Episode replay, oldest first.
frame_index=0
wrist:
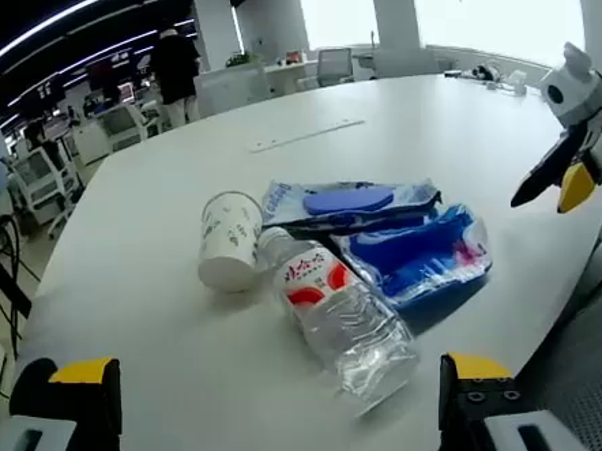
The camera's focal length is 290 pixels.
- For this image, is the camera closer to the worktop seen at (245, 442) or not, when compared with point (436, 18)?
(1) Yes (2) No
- 1
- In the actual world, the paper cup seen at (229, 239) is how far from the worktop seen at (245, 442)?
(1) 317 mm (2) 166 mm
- 2
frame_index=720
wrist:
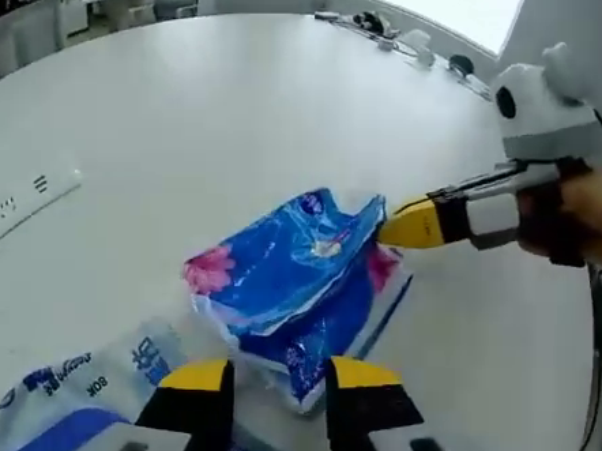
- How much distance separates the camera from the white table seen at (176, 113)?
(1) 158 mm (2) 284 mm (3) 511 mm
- 2
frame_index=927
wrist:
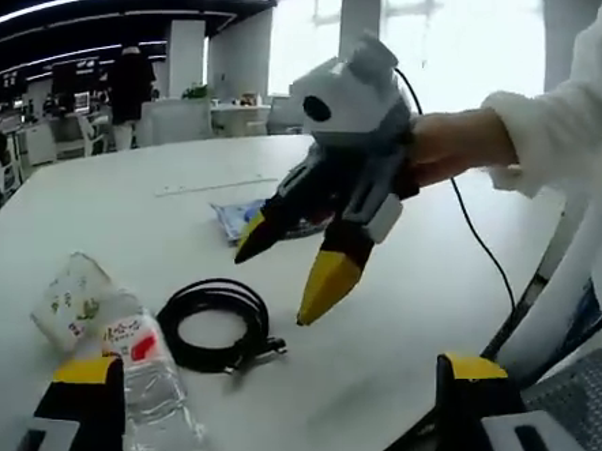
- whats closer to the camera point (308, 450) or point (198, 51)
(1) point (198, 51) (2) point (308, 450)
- 2
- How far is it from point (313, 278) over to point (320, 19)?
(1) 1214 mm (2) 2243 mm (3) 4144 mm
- 3
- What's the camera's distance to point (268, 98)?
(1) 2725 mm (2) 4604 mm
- 2
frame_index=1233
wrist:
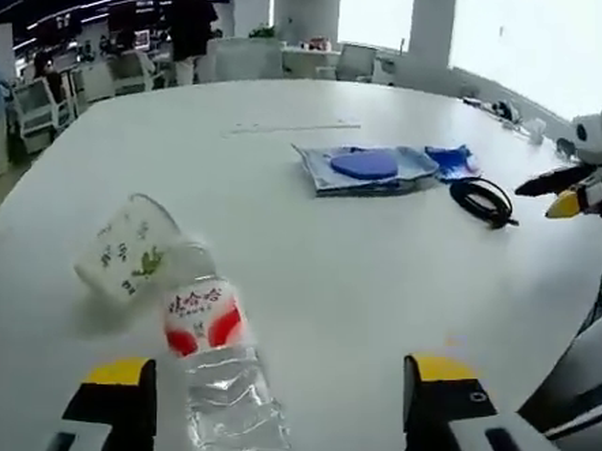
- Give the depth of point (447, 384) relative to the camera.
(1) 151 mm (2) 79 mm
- 2
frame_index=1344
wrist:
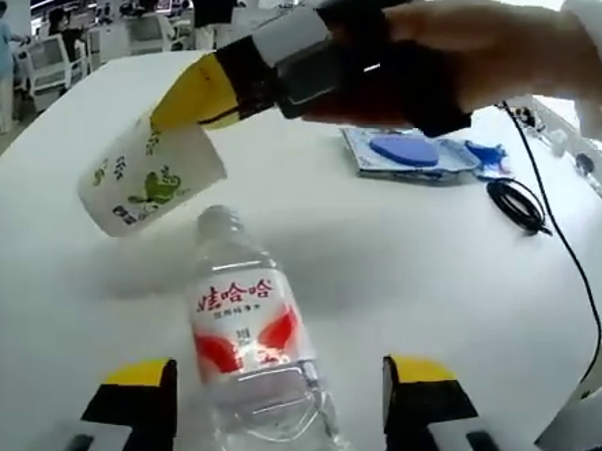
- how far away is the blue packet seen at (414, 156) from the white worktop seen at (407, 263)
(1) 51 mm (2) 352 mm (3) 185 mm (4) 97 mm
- 3
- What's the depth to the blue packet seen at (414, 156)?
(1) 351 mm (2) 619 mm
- 1
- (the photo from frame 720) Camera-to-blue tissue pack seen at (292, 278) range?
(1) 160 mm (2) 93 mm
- 1
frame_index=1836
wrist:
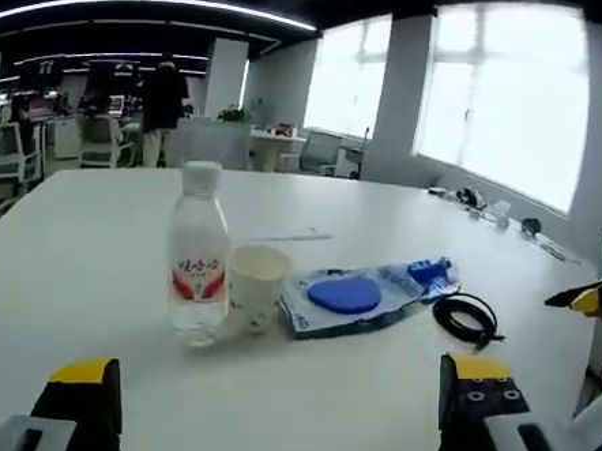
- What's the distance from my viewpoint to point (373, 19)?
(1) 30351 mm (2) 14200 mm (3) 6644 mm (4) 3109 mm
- 4
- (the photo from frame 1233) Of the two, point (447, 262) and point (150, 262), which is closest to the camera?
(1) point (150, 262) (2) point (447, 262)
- 1
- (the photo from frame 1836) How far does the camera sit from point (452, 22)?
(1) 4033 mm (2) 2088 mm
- 2
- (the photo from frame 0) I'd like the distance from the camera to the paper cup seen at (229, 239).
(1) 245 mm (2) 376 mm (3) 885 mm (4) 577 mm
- 1
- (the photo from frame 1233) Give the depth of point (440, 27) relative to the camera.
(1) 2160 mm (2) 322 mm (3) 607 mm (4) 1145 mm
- 1
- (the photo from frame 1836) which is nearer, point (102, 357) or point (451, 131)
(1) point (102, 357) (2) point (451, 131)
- 1
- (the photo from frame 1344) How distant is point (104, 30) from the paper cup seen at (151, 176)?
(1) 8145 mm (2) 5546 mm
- 2
